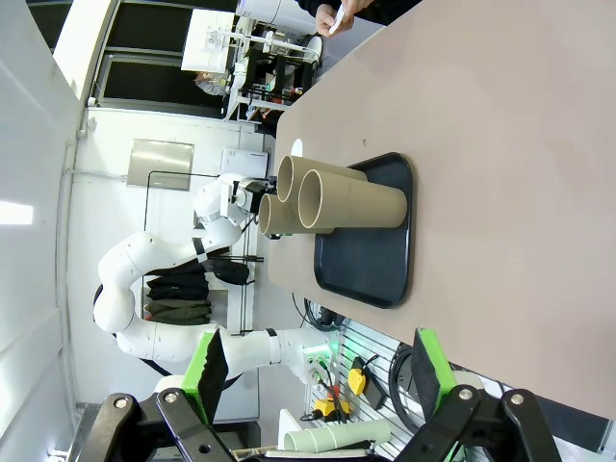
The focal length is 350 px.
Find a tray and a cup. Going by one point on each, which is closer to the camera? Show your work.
Tray: pixel (362, 264), depth ≈ 65.8 cm
Cup: pixel (334, 201), depth ≈ 47.9 cm
Compare the depths: 47.9 < 65.8
Answer: cup
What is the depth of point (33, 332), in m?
2.468
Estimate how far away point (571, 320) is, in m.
0.278
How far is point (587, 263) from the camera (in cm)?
26.7
